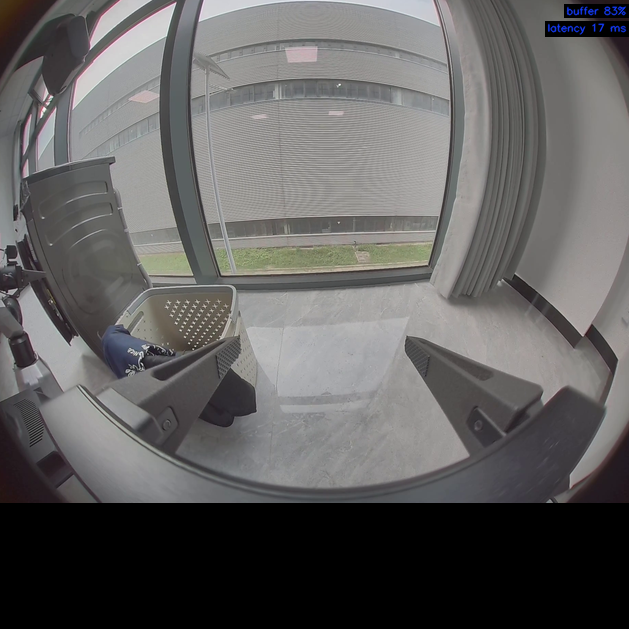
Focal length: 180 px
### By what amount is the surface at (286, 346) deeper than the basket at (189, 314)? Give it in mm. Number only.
160

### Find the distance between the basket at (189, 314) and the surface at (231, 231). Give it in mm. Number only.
548

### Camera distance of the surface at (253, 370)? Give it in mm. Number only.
534

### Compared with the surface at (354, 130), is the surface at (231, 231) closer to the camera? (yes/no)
No

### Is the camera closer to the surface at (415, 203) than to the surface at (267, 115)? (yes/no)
No

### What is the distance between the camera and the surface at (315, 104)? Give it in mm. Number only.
691

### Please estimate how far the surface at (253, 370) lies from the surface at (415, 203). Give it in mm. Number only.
1130

